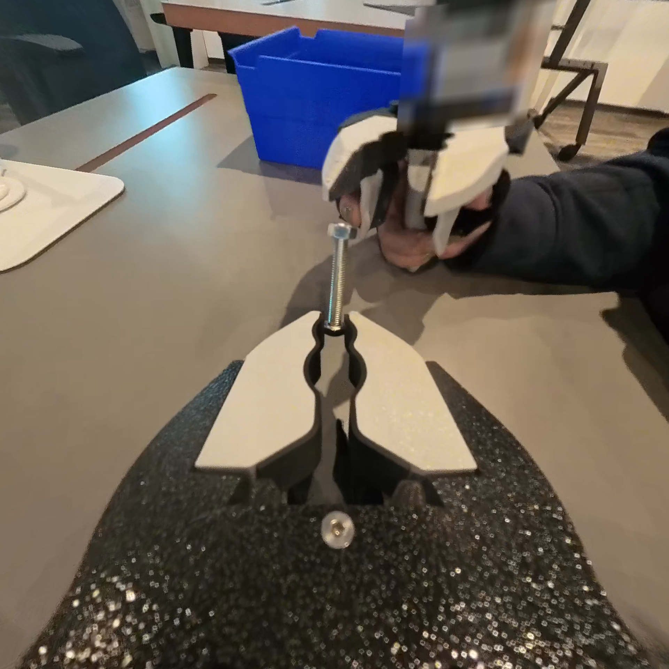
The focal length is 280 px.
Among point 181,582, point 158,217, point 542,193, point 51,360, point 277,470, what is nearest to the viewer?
point 181,582

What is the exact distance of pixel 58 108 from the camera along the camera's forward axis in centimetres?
68.1

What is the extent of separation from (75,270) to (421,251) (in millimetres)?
282

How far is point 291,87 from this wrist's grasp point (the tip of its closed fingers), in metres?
0.296

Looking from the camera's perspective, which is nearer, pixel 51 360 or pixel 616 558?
pixel 616 558

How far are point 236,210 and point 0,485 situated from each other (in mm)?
268

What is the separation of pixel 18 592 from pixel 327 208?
0.339 meters

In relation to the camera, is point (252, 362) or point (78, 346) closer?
point (252, 362)

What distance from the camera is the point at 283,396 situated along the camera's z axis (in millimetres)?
81

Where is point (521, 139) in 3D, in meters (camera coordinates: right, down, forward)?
(0.086, -0.089, 0.129)

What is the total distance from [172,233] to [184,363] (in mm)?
153

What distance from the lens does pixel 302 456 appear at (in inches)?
2.76

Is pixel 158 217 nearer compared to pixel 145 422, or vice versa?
pixel 145 422

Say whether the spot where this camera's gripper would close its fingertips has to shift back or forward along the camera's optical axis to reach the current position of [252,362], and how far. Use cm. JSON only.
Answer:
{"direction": "back", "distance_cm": 4.9}

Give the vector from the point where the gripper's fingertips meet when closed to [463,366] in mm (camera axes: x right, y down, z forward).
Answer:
(90, 31, 53)

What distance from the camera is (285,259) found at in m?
0.255

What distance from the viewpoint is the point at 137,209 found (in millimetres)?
289

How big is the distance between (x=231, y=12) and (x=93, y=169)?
19.32 inches

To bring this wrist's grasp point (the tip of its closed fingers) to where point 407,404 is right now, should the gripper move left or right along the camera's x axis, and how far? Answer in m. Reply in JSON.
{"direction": "right", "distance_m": 0.020}

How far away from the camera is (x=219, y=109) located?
48.2 cm

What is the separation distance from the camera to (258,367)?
0.303 ft

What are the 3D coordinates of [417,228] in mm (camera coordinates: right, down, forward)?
(64, -82, 218)

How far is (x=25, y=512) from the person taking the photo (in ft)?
0.436

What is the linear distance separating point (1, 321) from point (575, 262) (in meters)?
0.450

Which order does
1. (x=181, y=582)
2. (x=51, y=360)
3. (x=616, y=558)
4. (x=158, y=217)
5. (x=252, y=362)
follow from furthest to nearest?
(x=158, y=217)
(x=51, y=360)
(x=616, y=558)
(x=252, y=362)
(x=181, y=582)

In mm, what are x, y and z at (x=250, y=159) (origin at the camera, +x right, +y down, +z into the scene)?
(-112, -233, 373)

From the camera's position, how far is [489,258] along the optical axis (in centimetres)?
24.4
